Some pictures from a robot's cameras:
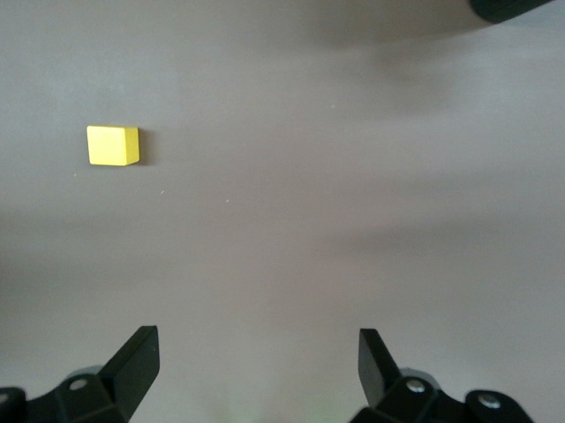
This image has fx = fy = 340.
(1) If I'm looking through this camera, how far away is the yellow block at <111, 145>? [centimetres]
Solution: 45.2cm
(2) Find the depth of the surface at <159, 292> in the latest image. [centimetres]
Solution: 56.3cm
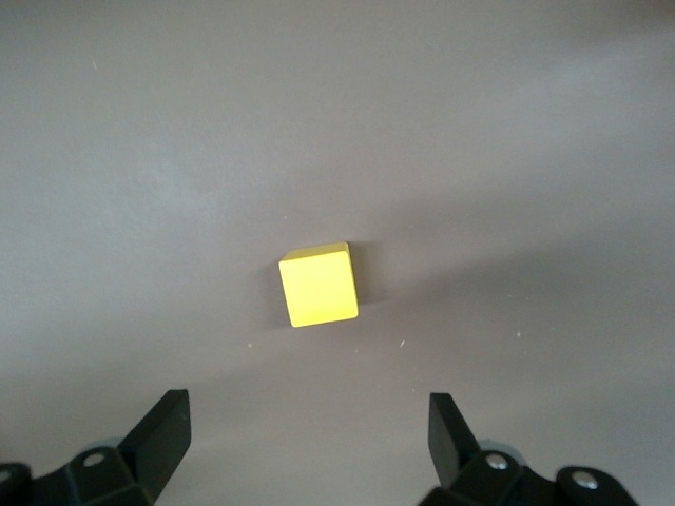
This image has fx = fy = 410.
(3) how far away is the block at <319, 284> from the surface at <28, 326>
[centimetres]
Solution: 26.7cm
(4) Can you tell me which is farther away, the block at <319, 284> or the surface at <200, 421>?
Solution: the surface at <200, 421>
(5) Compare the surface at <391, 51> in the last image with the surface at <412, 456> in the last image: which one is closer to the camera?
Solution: the surface at <391, 51> in the last image
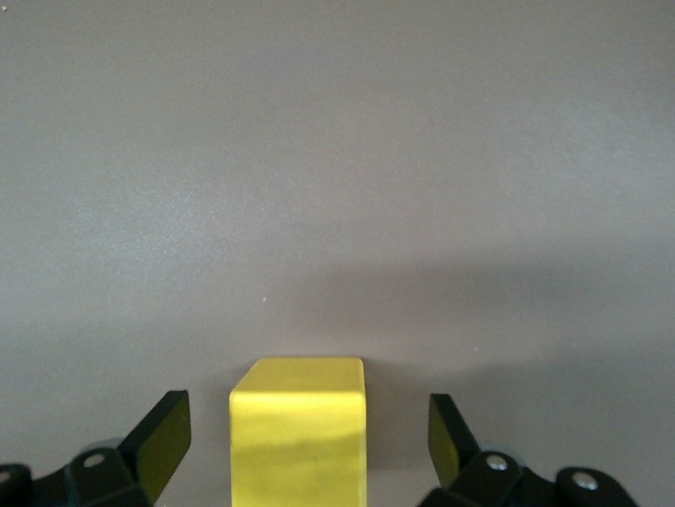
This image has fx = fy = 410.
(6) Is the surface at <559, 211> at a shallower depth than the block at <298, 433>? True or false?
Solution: false
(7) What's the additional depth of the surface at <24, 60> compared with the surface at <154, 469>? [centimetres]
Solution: 7.5cm
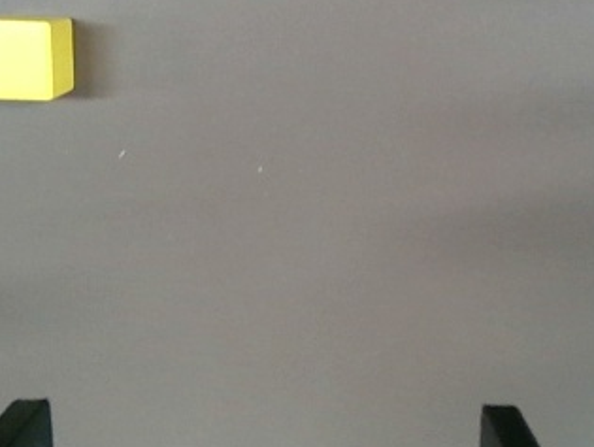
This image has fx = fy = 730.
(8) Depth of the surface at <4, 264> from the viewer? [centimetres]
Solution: 55.3cm
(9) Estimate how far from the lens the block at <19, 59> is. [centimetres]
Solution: 45.6cm
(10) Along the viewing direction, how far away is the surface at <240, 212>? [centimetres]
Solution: 53.8cm
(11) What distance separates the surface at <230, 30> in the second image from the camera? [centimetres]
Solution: 30.9cm
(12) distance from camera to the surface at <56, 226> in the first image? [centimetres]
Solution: 52.9cm
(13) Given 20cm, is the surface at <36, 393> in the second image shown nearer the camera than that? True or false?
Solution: false
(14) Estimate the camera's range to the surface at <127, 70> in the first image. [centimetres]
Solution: 47.3cm
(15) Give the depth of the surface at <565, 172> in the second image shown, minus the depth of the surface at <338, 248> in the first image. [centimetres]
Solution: -22.9cm
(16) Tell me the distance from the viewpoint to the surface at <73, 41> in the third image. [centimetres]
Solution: 19.5cm
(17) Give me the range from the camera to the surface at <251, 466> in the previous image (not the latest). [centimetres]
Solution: 14.5cm
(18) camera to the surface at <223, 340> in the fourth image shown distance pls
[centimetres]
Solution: 57.1cm
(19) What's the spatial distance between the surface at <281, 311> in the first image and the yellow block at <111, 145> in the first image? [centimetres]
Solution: 36.3cm
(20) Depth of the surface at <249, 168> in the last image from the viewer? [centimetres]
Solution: 52.8cm
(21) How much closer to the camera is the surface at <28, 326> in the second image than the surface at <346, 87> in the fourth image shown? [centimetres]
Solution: 15.7cm
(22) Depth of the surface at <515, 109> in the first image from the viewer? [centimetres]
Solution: 50.1cm
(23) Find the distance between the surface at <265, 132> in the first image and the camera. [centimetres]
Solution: 50.0cm
